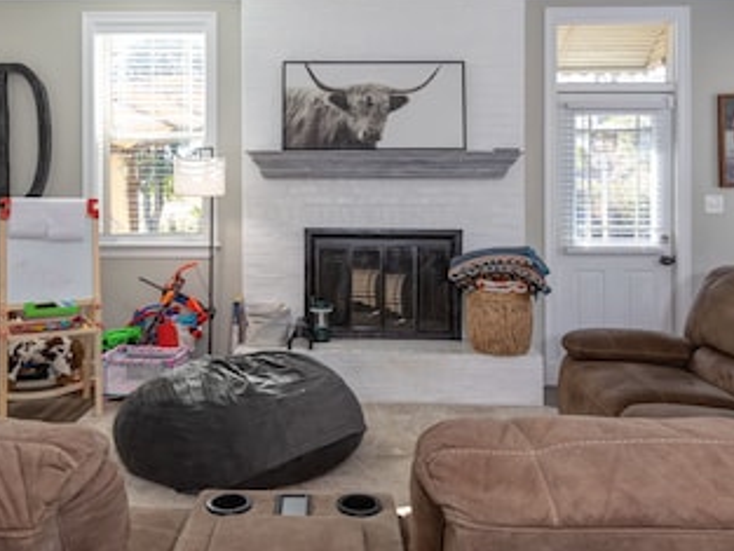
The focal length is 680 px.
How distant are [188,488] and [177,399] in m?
0.35

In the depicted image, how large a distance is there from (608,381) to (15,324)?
305 cm

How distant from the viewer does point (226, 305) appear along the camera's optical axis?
458 cm

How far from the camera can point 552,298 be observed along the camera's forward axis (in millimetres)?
4600

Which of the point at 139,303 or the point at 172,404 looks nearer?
the point at 172,404

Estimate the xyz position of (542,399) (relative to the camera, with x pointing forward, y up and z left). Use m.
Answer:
(4.24, -0.71, -1.02)

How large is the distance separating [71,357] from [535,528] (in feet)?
13.0

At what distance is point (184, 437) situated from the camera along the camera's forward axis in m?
2.76

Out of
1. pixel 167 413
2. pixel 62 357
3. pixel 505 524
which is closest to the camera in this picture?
pixel 505 524

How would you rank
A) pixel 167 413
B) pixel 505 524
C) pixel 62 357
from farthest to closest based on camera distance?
1. pixel 62 357
2. pixel 167 413
3. pixel 505 524

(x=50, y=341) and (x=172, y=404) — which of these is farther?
(x=50, y=341)

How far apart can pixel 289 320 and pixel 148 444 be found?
1.62 meters

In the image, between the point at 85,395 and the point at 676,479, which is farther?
the point at 85,395

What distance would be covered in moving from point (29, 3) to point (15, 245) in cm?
171

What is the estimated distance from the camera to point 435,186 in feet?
14.5

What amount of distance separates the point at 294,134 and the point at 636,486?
3703mm

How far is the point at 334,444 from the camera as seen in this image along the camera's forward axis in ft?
9.80

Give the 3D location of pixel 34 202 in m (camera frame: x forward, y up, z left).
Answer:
(3.76, 0.42, 1.90)

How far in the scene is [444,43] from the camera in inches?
169

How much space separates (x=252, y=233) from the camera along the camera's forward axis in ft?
14.4

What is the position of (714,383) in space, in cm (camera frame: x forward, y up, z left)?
(303, -43, -144)

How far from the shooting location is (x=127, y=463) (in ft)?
9.66

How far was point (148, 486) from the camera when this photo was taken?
289 centimetres
